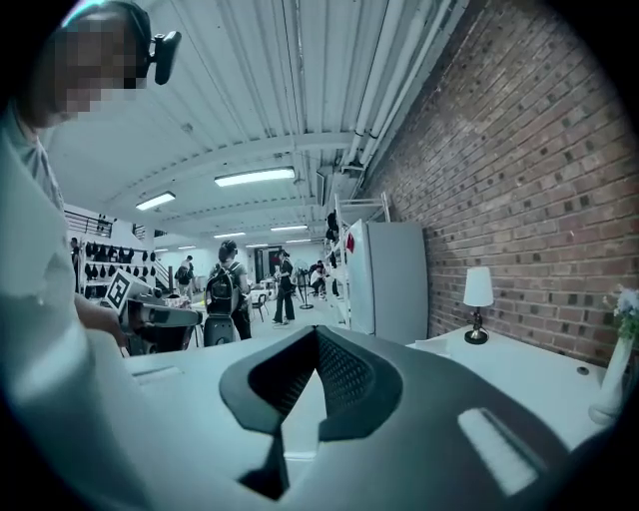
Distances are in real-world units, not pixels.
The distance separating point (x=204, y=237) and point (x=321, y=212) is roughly 11.3 ft.
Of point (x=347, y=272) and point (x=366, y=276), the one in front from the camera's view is point (x=366, y=276).
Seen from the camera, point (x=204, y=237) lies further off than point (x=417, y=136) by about 9.1 ft.
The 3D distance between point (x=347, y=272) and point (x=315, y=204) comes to 8.4 ft.
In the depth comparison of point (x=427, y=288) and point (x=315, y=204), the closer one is point (x=427, y=288).
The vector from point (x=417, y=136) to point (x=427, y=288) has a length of 4.3 ft.
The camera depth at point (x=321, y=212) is 12.5 ft.
